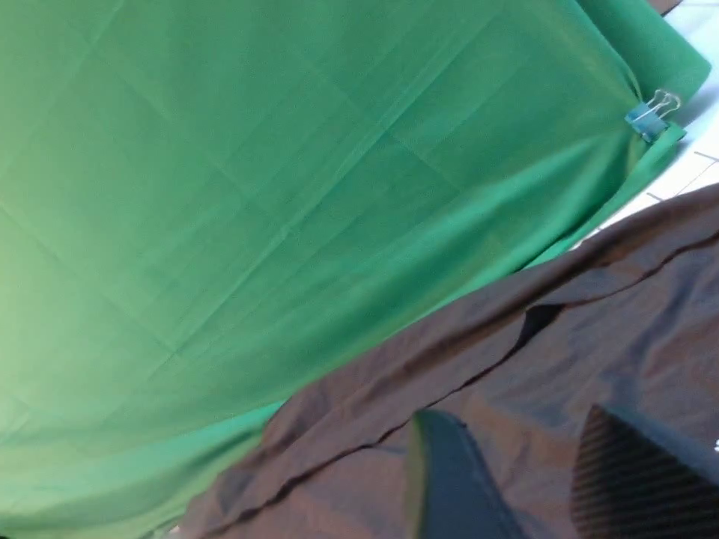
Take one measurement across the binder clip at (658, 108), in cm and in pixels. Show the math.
Real size ≈ 4.6 cm
Edge pixels: (636, 131), (673, 94)
Size in the image = sqrt((673 - 636)^2 + (131 - 94)^2) = 52 px
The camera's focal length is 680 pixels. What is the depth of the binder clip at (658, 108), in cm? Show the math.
Depth = focal length * real size / size in the image = 680 * 4.6 / 52 = 60.2 cm
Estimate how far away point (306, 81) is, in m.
0.607
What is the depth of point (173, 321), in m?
0.723
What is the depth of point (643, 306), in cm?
46.7
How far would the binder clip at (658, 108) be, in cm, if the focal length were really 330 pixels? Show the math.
Depth = focal length * real size / size in the image = 330 * 4.6 / 52 = 29.2 cm
